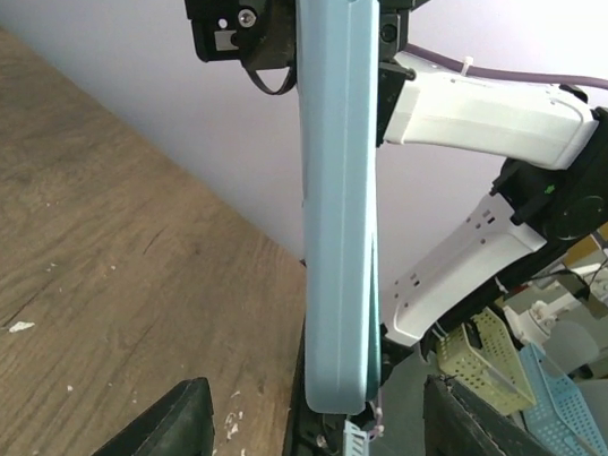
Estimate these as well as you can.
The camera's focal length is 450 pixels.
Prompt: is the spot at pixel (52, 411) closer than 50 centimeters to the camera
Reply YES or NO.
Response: YES

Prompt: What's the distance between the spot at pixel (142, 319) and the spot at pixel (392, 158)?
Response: Roughly 49 centimeters

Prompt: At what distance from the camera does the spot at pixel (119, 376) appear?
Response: Roughly 42 centimeters

